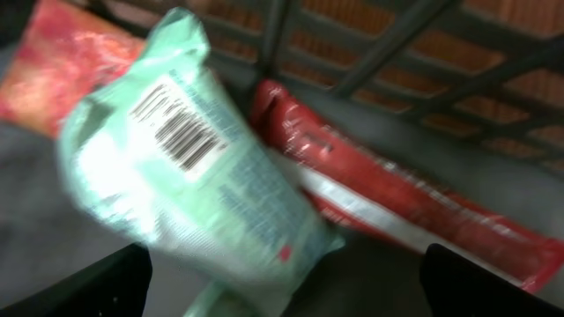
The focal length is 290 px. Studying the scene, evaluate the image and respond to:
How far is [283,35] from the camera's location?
10.7 centimetres

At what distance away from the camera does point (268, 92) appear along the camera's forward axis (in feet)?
0.440

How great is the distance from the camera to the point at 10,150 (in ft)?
0.434

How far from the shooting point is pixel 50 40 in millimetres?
116

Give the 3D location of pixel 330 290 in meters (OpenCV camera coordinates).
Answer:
(0.024, 0.070, 0.152)

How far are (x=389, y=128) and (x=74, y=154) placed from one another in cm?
14.2

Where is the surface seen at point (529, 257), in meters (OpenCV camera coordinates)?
(0.127, 0.051, 0.147)

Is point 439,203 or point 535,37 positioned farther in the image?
point 439,203

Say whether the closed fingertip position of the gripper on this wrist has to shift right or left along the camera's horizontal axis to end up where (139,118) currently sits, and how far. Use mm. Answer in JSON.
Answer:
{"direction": "left", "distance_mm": 43}

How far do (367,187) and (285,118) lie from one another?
5.2 cm

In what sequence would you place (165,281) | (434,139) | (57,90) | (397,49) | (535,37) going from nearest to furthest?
(535,37) → (397,49) → (57,90) → (165,281) → (434,139)

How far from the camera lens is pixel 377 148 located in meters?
0.159

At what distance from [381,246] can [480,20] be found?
0.117 metres

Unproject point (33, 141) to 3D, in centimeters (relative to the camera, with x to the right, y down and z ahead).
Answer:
(-11.8, -0.8, 13.4)

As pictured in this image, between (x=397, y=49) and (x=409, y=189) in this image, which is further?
(x=409, y=189)

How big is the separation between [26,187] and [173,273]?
79mm

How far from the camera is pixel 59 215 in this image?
0.134m

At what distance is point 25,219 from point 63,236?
0.060 ft

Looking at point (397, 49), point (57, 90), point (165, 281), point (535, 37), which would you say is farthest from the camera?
point (165, 281)

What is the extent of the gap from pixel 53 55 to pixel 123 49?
1.09 inches

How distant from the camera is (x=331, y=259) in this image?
0.501 feet

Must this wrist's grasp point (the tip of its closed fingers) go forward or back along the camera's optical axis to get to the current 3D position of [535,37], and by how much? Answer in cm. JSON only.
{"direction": "back", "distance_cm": 2.0}

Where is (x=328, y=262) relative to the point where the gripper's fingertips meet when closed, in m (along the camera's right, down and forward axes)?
(0.024, 0.022, 0.057)

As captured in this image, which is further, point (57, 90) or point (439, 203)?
point (439, 203)

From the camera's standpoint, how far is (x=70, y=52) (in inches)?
4.59

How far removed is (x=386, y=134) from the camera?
15.8 cm

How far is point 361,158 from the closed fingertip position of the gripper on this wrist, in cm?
6.8
